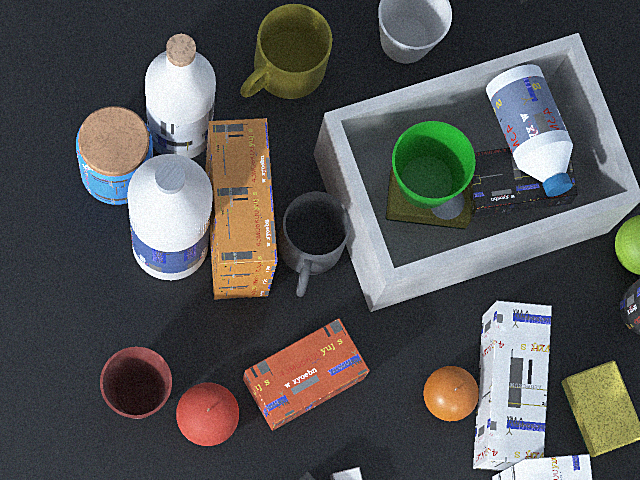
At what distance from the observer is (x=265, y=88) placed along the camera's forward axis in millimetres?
2183

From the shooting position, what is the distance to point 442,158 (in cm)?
208.9

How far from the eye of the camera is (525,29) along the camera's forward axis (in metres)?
2.227

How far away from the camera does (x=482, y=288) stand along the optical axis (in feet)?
7.065

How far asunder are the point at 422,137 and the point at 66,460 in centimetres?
53.9

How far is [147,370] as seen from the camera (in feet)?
6.815

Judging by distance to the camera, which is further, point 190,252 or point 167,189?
point 190,252

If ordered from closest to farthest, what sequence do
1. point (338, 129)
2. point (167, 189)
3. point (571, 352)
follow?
point (167, 189) → point (338, 129) → point (571, 352)

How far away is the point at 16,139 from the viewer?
2148 millimetres

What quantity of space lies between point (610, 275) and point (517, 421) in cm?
24.9

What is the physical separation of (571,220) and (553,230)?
24 mm

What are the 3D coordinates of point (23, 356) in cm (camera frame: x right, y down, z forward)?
(-33.7, 13.2, 209.4)

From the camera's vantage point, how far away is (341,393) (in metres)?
2.114

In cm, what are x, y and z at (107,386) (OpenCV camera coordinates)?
(-23.4, 16.1, 202.7)

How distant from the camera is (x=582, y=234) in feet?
6.956

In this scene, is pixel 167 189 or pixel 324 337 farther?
pixel 324 337

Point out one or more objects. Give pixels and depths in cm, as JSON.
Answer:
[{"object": "sponge", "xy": [602, 408], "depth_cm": 209.6}, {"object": "cup", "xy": [432, 163], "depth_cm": 209.4}]

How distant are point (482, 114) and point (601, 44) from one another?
174 millimetres
